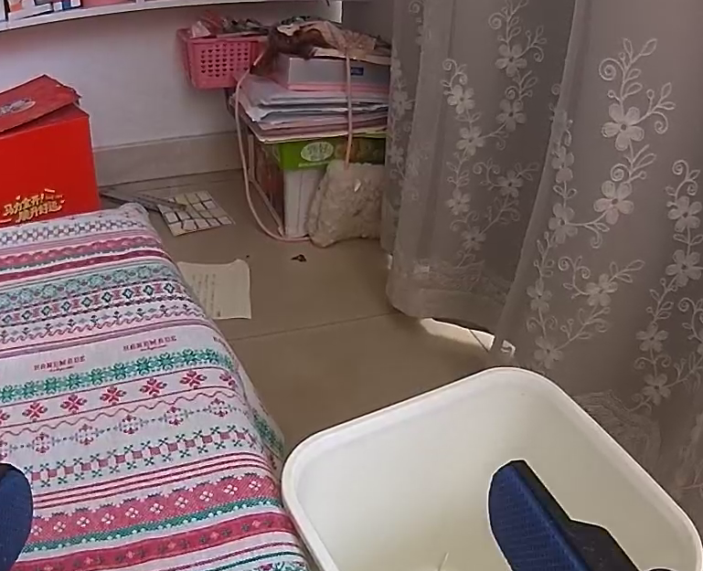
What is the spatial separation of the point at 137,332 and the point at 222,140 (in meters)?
0.978

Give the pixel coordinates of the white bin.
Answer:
[484, 543]

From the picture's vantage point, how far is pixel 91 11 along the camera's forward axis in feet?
2.935

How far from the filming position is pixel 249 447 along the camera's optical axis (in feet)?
1.104

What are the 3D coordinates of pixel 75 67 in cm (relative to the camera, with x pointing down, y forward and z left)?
(-49.4, 106.8, 58.9)

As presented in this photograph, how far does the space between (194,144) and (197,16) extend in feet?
1.017

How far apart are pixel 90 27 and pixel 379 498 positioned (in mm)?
1123

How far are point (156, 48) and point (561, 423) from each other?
1.135 meters

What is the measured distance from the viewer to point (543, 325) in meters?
0.582

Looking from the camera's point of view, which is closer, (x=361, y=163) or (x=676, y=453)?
(x=676, y=453)

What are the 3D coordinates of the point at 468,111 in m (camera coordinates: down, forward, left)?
(-0.217, 0.673, -0.150)

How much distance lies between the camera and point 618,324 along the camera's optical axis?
539 mm

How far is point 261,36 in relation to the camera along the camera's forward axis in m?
1.058

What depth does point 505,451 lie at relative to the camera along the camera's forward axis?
43.3cm

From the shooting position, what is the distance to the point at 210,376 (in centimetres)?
38.0

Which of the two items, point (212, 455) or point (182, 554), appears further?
point (212, 455)

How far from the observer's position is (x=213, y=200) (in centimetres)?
119.9
